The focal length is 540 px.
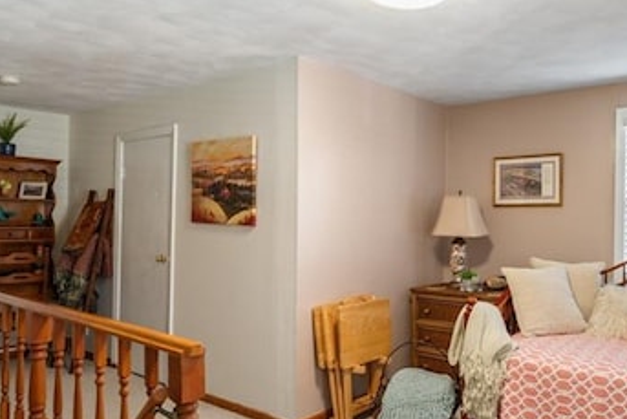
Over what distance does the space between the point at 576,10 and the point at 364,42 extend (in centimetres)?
119

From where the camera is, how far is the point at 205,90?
4204 millimetres

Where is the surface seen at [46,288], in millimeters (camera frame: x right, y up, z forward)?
(-2349, -713, 5468)

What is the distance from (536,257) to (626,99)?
1.36m

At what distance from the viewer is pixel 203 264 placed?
4163 mm

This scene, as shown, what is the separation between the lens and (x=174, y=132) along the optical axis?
4475 mm

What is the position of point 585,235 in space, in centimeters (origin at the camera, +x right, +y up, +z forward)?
(205, -19, 377)

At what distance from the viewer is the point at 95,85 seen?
4454 mm

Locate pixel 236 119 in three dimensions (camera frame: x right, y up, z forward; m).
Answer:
(-0.50, 0.62, 3.93)

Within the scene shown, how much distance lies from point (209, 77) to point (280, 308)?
5.64 ft

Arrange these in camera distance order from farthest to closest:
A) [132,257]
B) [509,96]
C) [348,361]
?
[132,257] → [509,96] → [348,361]

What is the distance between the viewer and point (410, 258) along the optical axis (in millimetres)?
4321

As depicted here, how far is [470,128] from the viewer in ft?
14.8

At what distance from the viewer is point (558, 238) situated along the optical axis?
3.94 meters

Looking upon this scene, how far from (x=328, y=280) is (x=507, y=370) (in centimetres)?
133

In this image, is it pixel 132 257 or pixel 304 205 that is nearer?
pixel 304 205

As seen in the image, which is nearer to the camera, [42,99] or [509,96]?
[509,96]

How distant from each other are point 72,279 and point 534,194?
3953mm

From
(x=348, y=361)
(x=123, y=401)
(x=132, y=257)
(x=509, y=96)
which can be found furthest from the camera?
(x=132, y=257)

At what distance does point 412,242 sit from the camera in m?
4.34

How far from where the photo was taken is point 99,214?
203 inches

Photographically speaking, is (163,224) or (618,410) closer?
(618,410)

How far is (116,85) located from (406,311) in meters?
2.81
